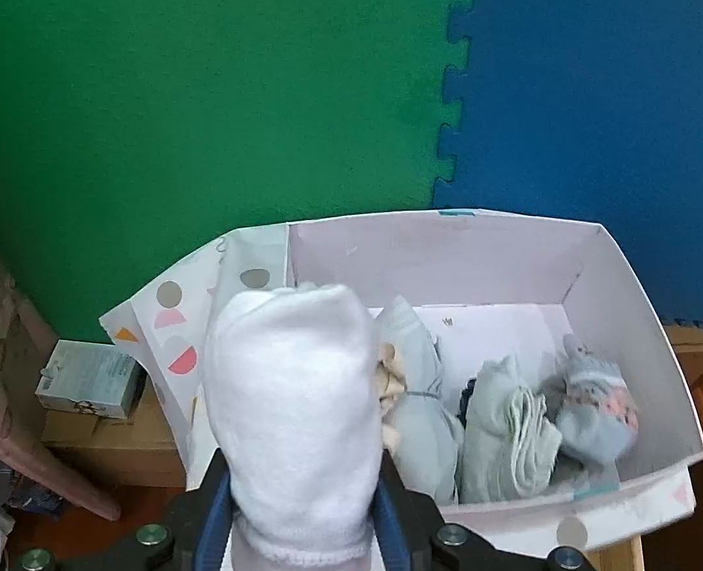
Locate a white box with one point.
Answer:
(658, 358)

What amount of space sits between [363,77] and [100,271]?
0.456m

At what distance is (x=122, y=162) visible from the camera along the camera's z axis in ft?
1.368

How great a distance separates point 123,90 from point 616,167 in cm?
62.4

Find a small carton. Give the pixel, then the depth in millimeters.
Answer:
(87, 384), 542 millimeters

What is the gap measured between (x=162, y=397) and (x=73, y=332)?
0.313 m

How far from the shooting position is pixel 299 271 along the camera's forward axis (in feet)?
1.161

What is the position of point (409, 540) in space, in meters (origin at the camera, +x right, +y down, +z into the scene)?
(0.014, 0.054, 0.073)

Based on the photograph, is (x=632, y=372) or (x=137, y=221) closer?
(x=632, y=372)

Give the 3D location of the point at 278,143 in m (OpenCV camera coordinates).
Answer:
(-0.079, -0.166, 0.437)

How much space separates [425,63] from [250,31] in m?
0.180

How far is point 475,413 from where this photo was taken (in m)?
0.252

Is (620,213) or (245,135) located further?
(620,213)

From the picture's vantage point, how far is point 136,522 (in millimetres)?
608

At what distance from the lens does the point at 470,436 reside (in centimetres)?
24.9

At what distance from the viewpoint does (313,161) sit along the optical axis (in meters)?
0.458

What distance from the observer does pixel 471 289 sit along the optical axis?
1.263 feet

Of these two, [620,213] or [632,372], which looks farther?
[620,213]

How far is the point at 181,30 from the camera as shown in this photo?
1.062 ft
